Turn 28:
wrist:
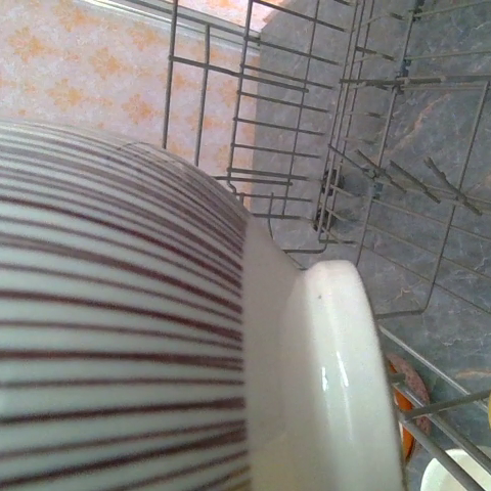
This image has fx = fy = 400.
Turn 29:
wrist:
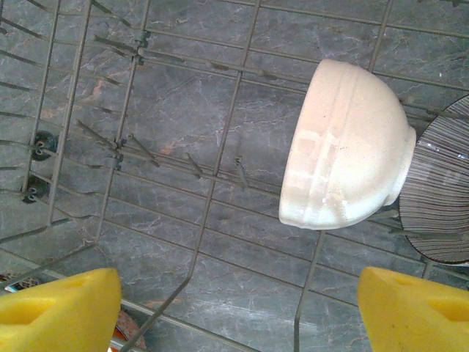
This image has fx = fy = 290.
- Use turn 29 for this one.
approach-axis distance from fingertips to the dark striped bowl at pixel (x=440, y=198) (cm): 12
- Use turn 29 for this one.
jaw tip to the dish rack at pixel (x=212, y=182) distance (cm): 18
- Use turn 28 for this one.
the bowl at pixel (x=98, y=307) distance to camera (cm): 5
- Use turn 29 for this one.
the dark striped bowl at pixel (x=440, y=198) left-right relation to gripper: right
